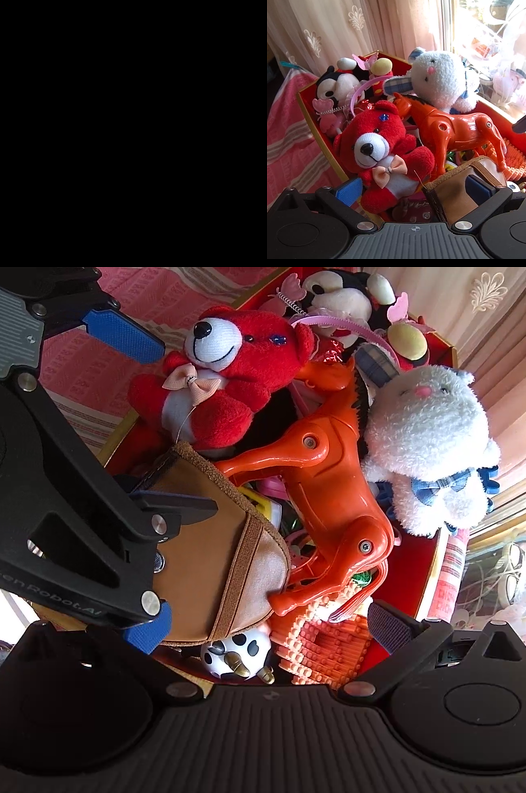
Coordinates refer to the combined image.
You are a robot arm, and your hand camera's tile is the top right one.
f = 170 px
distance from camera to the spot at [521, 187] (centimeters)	16.8
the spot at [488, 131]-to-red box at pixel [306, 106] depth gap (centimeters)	13.4
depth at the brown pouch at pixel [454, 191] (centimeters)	14.3
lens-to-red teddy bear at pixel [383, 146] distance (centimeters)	15.4
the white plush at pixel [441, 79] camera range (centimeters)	20.1
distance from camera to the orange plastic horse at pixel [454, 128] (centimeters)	18.8
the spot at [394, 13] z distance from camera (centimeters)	52.8
